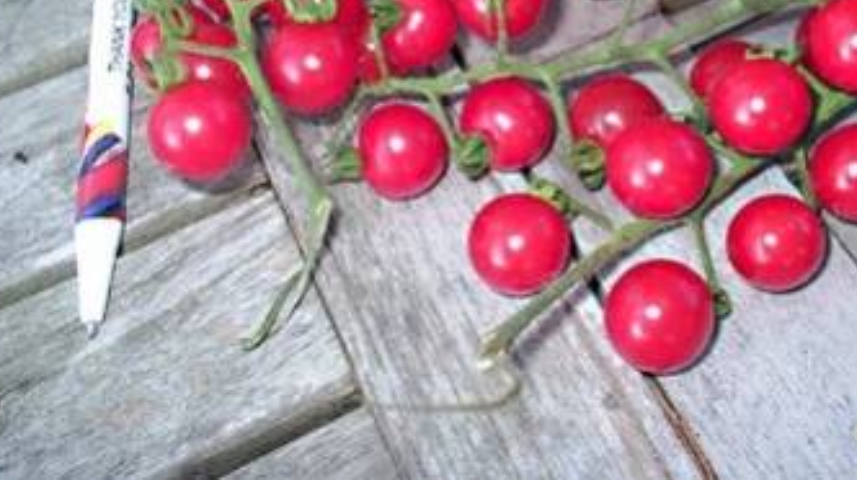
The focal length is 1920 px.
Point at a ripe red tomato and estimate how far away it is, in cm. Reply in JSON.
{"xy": [659, 316], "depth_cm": 47.9}
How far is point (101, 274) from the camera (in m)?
0.51
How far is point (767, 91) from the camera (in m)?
0.49
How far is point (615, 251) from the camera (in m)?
0.50
